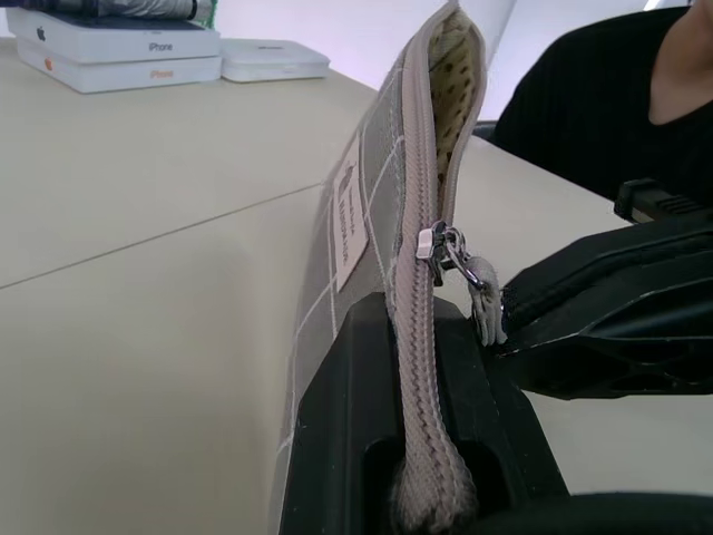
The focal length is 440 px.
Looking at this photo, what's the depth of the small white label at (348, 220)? 5.3 inches
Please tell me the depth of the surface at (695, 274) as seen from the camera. 2.9 inches
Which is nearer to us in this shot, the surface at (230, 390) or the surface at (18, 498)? the surface at (18, 498)
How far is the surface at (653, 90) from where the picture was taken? 23.6 inches
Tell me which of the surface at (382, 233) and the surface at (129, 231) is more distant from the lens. the surface at (129, 231)
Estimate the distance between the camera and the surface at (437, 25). 4.2 inches
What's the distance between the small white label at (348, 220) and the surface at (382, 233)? 1.3 inches
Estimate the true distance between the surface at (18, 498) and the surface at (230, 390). 2.9 inches
